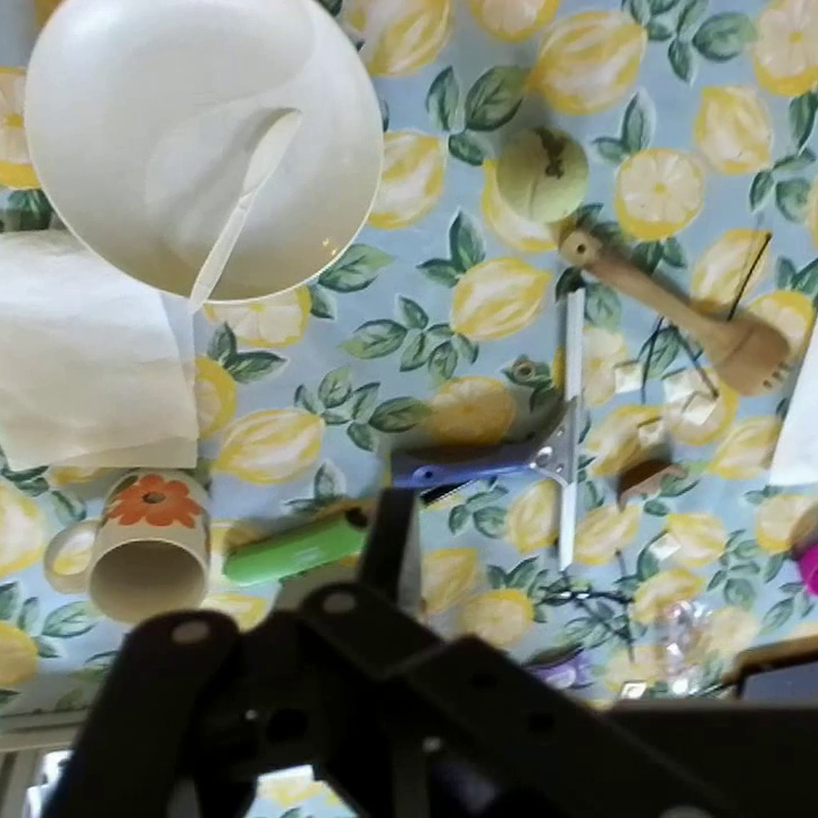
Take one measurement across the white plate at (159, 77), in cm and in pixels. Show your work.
Physical span ≈ 21.7 cm
Edges: (30, 150), (381, 150)
Span in pixels = 381 − 30 = 351 px
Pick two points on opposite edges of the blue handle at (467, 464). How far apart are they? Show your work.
Physical span ≈ 11.9 cm
Edges: (391, 472), (530, 458)
Span in pixels = √((530 − 391)² + (472 − 458)²) = 140 px
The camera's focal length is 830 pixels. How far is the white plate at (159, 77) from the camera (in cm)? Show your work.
Depth = focal length × physical span ÷ span in pixels = 830 × 21.7 ÷ 351 = 51.3 cm
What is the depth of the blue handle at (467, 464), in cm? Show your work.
Depth = focal length × physical span ÷ span in pixels = 830 × 11.9 ÷ 140 = 70.5 cm
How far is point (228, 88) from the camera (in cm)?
54.8
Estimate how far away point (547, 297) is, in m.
0.683
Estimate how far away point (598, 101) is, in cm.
61.8
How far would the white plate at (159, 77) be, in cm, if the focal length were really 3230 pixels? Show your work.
Depth = focal length × physical span ÷ span in pixels = 3230 × 21.7 ÷ 351 = 199.7 cm
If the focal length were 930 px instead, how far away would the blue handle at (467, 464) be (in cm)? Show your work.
Depth = focal length × physical span ÷ span in pixels = 930 × 11.9 ÷ 140 = 79.0 cm
